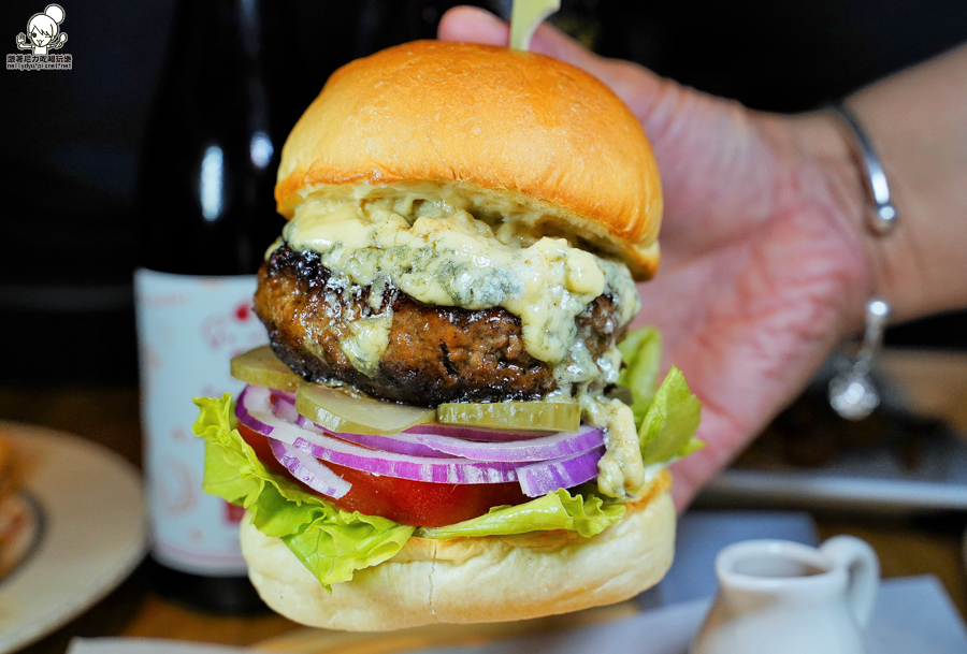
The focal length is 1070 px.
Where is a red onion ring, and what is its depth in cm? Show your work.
Position in the image: (422, 466)
Edge pixels: (239, 418), (593, 476)
Span in pixels = √((593 - 239)² + (476 - 418)²) = 359 px
Physical span ≈ 8.5 cm
Depth = focal length · physical span / span in pixels = 1070 · 8.5 / 359 = 25.3 cm
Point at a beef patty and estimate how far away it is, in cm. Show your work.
Position in the image: (416, 338)
Edge pixels: (255, 306), (596, 358)
Span in pixels = √((596 - 255)² + (358 - 306)²) = 345 px
Physical span ≈ 8.1 cm
Depth = focal length · physical span / span in pixels = 1070 · 8.1 / 345 = 25.1 cm
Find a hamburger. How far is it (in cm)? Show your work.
Position in the image: (457, 350)
Edge pixels: (427, 621), (487, 49)
Span in pixels = √((487 - 427)² + (621 - 49)²) = 575 px
Physical span ≈ 13.6 cm
Depth = focal length · physical span / span in pixels = 1070 · 13.6 / 575 = 25.3 cm
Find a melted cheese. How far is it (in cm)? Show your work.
Position in the image: (473, 284)
Edge pixels: (308, 200), (631, 412)
Span in pixels = √((631 - 308)² + (412 - 200)²) = 386 px
Physical span ≈ 9.0 cm
Depth = focal length · physical span / span in pixels = 1070 · 9.0 / 386 = 24.9 cm
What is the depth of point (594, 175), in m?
0.252
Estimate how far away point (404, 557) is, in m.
0.251
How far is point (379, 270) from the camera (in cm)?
24.8
